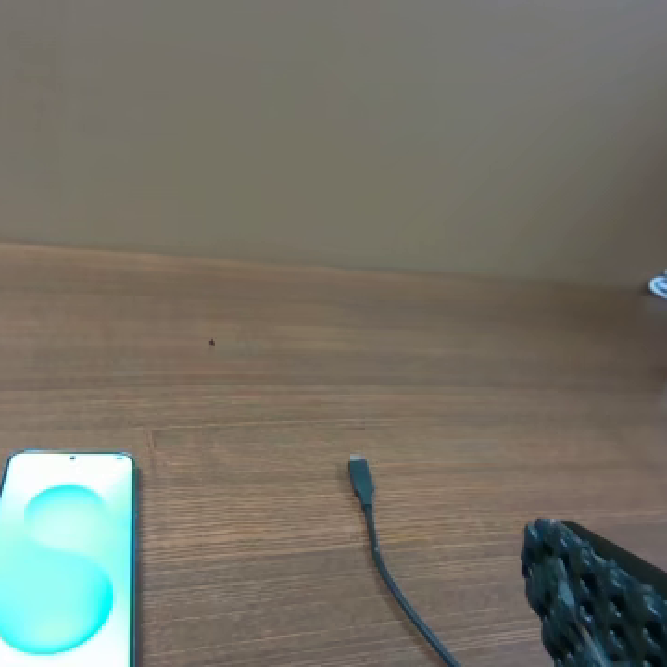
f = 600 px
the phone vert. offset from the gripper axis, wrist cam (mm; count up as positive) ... -148
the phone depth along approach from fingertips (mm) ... 110
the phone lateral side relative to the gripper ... left
